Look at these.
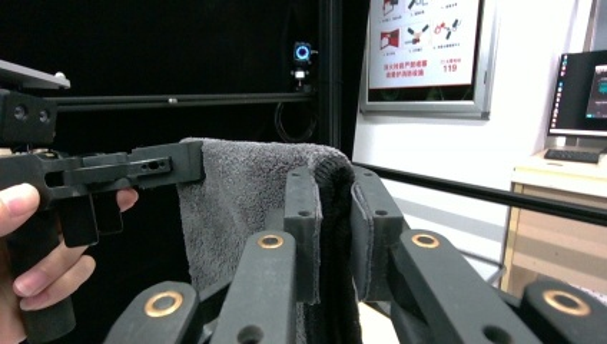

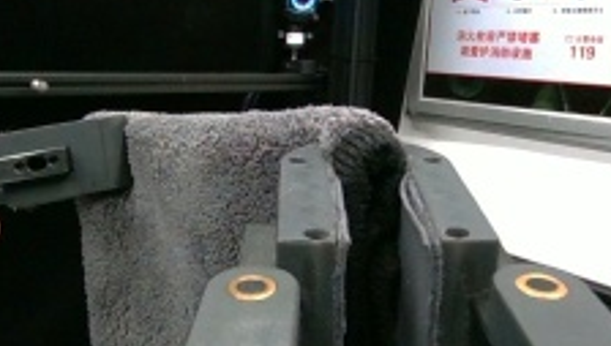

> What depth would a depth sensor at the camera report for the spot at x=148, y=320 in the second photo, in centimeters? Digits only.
18.4
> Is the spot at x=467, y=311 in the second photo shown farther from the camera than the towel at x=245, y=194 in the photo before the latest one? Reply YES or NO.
NO
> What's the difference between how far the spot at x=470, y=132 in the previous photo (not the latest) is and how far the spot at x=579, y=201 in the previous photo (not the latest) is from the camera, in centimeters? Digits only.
22.1
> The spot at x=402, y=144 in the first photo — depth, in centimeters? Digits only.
151.5
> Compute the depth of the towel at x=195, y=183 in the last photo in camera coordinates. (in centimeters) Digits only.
15.9
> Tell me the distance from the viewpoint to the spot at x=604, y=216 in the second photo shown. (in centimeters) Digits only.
128.7
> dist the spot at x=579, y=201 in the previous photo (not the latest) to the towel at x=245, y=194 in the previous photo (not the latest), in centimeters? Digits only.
133.0
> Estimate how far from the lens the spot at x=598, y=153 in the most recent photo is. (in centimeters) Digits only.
128.4
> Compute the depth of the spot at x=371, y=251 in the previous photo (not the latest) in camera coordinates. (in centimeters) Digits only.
8.1
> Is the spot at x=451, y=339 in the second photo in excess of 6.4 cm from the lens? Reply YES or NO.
YES
